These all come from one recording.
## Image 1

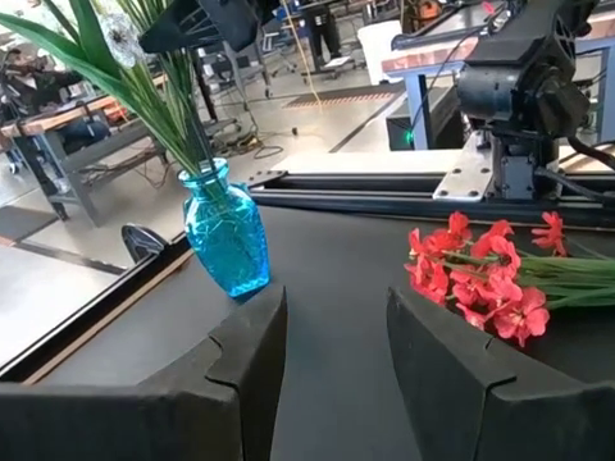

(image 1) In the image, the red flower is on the right.
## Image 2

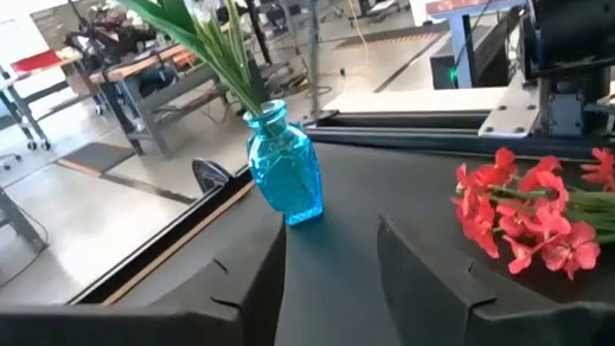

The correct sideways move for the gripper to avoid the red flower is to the left.
